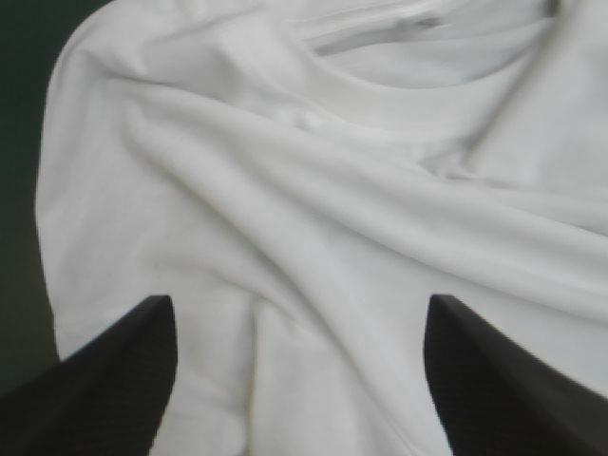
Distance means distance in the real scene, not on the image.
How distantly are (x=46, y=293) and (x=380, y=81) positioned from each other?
194 mm

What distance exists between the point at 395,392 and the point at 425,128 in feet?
0.437

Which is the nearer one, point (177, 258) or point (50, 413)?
point (50, 413)

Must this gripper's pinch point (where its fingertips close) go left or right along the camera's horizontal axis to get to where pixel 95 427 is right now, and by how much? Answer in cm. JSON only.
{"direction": "left", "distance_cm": 3.5}

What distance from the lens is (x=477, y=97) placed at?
23.4cm

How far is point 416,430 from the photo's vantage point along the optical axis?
239mm

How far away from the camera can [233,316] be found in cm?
22.7

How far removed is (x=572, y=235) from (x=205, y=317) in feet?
0.607

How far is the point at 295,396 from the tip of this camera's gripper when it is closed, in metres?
0.130

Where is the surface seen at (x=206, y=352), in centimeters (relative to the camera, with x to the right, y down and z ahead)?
(-4.5, 7.2, 22.9)

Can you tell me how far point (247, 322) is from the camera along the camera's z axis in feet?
0.747

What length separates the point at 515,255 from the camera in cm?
23.4

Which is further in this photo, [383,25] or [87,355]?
[383,25]

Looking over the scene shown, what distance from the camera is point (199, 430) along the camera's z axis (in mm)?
232

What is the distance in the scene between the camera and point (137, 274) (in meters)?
0.230

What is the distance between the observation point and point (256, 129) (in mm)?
223

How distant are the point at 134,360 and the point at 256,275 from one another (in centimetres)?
13.3

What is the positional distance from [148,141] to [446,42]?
0.501 ft

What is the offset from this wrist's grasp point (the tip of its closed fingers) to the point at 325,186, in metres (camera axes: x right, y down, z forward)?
(0.010, -0.040, 0.103)

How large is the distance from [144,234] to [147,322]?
13.7cm

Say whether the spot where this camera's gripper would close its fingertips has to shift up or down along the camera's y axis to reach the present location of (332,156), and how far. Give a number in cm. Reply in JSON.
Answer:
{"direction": "up", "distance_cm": 5.5}

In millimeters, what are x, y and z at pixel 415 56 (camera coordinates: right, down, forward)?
(57, -73, 233)

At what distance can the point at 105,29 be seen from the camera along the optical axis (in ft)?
0.723

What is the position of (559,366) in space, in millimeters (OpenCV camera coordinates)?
(131, 82, 241)
